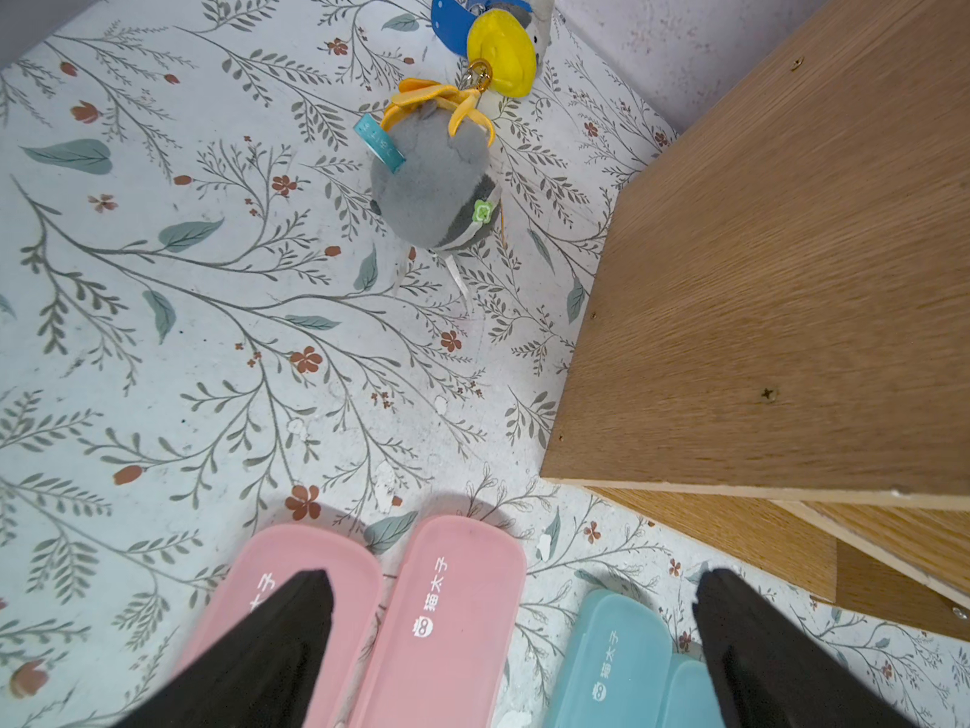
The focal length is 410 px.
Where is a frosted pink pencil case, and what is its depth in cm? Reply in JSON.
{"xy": [445, 633], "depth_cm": 22.3}
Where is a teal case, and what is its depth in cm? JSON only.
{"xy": [611, 696], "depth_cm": 26.2}
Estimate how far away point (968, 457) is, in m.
0.100
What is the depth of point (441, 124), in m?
0.228
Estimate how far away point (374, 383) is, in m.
0.253
